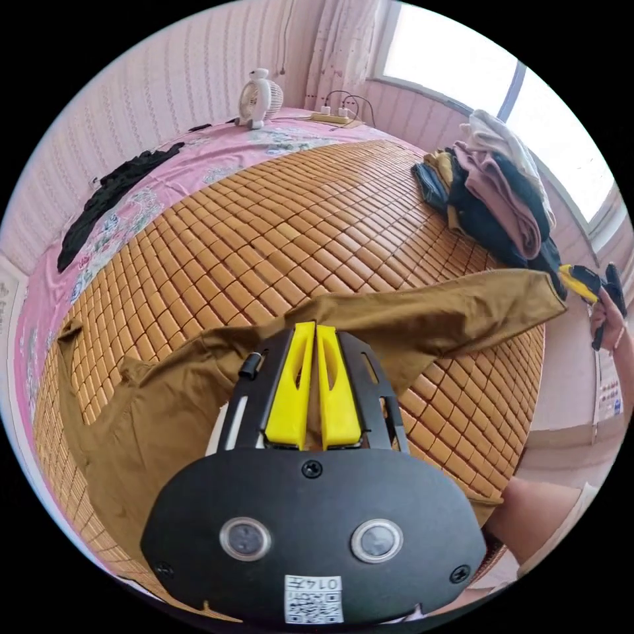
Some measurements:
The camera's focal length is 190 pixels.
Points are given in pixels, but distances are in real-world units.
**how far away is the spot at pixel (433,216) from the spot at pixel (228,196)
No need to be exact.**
about 19 inches

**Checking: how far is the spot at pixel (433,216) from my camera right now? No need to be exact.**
about 15 inches

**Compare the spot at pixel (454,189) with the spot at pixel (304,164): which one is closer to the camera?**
the spot at pixel (454,189)

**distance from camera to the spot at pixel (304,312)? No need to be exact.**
about 10 inches

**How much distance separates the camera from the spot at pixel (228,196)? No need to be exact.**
about 13 inches

